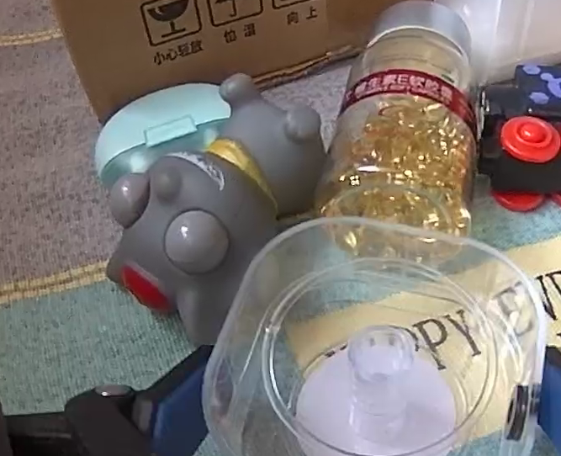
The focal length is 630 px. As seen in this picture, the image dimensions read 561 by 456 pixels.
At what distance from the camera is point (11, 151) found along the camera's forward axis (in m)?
0.248

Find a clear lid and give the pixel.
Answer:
(379,377)

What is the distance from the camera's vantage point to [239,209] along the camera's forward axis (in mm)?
172

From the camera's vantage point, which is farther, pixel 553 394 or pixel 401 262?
pixel 401 262

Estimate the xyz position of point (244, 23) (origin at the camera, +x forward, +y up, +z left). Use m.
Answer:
(0.229, 0.077, 0.015)

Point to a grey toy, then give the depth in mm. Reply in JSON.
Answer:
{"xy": [203, 224], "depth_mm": 168}

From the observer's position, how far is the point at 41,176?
0.774 ft

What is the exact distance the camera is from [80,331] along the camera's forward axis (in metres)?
0.193

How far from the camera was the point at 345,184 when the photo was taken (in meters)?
0.174

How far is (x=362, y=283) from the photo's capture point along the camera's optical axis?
158 millimetres

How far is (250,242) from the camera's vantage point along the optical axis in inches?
6.81

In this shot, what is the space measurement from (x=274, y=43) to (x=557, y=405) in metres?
0.178

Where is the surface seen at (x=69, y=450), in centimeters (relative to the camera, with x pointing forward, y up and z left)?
(9.4, -3.6, 3.5)

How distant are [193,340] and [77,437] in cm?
8.8

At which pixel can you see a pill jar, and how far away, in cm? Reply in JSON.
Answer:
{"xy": [404, 140], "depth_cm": 17.5}

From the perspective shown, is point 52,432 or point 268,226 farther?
point 268,226

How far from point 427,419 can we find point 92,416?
8.1 centimetres

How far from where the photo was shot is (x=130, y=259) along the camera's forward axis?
0.180 m

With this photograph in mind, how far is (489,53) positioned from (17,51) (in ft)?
0.738

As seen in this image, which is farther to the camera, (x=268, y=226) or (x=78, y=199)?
(x=78, y=199)
